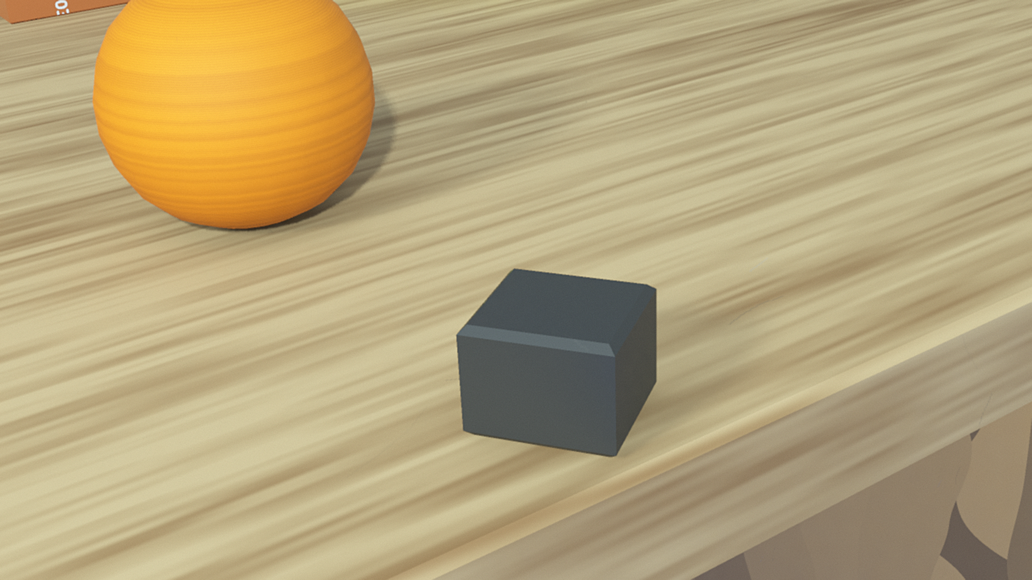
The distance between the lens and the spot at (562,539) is 218 millimetres.
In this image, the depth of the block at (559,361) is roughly 222 millimetres.
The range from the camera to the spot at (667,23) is 475 millimetres.
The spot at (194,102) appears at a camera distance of 288 millimetres.
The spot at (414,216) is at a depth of 327 millimetres.
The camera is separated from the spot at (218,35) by 289 millimetres.
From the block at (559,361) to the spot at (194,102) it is 114 millimetres.
